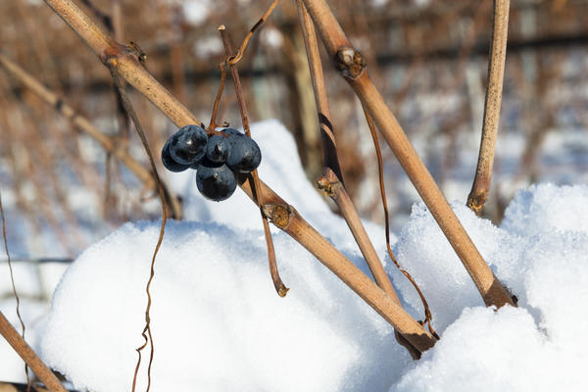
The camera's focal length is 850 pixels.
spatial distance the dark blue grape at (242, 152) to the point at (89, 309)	5 inches
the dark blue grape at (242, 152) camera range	12 inches
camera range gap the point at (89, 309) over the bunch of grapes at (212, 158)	3 inches
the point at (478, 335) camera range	13 inches
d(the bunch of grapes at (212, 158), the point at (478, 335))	5 inches
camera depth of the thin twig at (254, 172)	13 inches
